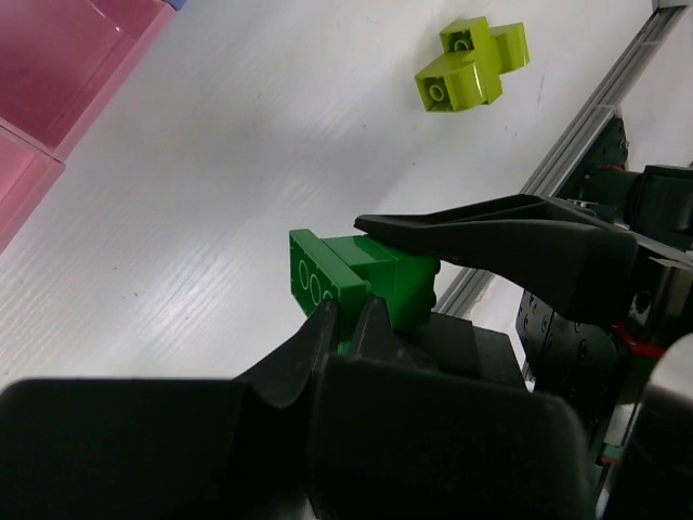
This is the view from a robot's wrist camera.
Depth-wise, which is further back, the spot at pixel (631, 355) or the spot at pixel (53, 83)?
(A) the spot at pixel (631, 355)
(B) the spot at pixel (53, 83)
Answer: (B) the spot at pixel (53, 83)
What is the Euclidean distance between the spot at pixel (53, 83) and the spot at pixel (543, 94)?
(A) 0.428 metres
(B) 0.649 metres
(C) 0.984 metres
(D) 0.282 metres
Answer: (A) 0.428 metres
Please report the distance between the lens and the spot at pixel (543, 94).
(A) 0.268 metres
(B) 0.720 metres
(C) 0.439 metres
Answer: (C) 0.439 metres
